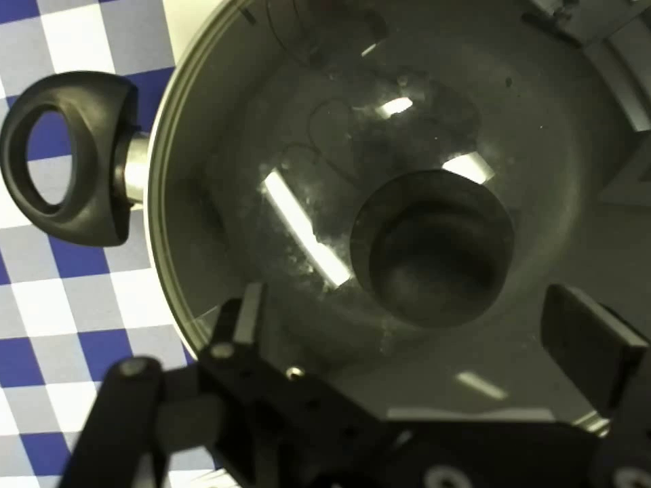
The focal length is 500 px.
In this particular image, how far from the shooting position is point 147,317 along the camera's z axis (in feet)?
1.189

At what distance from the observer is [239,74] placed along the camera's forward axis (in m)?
0.233

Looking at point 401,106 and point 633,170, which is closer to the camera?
point 633,170

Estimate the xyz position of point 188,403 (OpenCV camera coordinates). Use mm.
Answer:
(-30, 35, 108)

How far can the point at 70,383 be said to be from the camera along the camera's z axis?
38.7 centimetres

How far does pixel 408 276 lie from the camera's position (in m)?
0.165

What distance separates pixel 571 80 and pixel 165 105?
208 mm

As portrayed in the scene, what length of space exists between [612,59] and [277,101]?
0.171 m

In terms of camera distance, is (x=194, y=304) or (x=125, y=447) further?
(x=194, y=304)

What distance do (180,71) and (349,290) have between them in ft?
0.569

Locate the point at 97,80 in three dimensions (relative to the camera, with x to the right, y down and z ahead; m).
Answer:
(-0.099, -0.071, 0.214)

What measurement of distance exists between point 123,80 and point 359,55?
133 mm

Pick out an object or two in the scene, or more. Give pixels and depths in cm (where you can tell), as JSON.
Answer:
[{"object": "knob", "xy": [436, 257], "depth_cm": 16.4}, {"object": "lid", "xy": [241, 136]}]

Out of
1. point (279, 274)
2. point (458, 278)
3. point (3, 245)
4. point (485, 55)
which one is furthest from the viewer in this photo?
point (3, 245)

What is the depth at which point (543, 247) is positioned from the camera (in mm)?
302

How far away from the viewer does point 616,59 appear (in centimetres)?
23.6

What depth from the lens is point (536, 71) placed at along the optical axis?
0.274 metres

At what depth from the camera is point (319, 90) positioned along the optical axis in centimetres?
29.4
